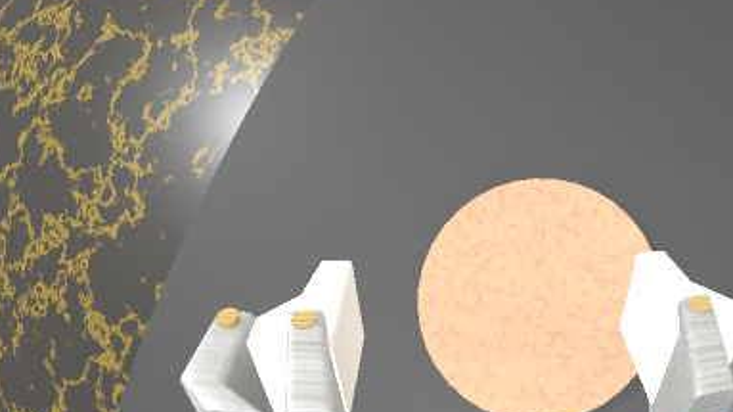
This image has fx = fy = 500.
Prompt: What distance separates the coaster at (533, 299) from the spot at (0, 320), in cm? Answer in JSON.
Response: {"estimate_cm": 185.7}

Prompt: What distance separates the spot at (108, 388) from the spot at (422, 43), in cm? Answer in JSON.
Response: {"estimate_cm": 137.6}

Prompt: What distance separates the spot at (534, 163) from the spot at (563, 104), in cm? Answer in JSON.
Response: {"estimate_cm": 3.0}

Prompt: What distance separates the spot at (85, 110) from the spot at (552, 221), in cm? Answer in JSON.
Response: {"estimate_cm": 156.4}

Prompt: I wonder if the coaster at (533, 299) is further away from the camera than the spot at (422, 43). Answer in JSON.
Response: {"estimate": false}

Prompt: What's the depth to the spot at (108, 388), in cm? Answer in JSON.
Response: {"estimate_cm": 122.0}

